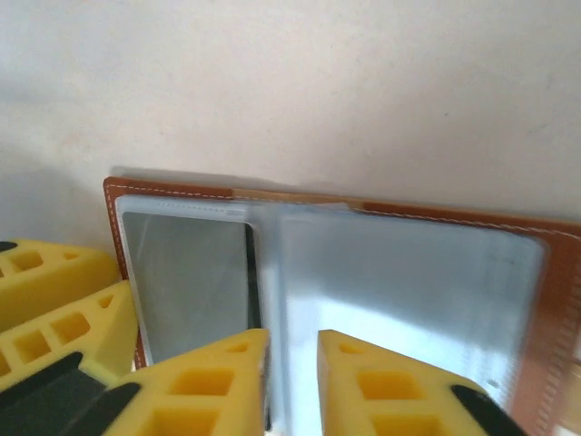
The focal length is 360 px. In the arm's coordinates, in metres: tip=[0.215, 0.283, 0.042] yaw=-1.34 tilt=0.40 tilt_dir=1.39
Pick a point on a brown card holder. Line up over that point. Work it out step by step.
Brown card holder: pixel (554, 322)
Where the gripper would land: (322, 298)
Offset right in the image ≈ 0.064 m
Offset up in the image ≈ 0.006 m (measured parallel to the ground, though from here the point appears below the landing spot)
Image right, in the arm's axes = (cos(yaw), sin(yaw)) = (cos(-1.34), sin(-1.34)) = (0.229, -0.973)
Image up, in the arm's axes = (-sin(yaw), cos(yaw)) = (0.973, 0.229)
Move = offset right × image right + offset up × image up = 0.064 × (0.229, -0.973) + 0.006 × (0.973, 0.229) = (0.020, -0.061) m
New position = tip + move = (0.215, 0.283) + (0.020, -0.061) = (0.235, 0.222) m
Distance to move = √(0.020² + (-0.061)²) = 0.064 m
Lined up before the move (within 0.02 m)? 0.064 ≥ 0.02, so no
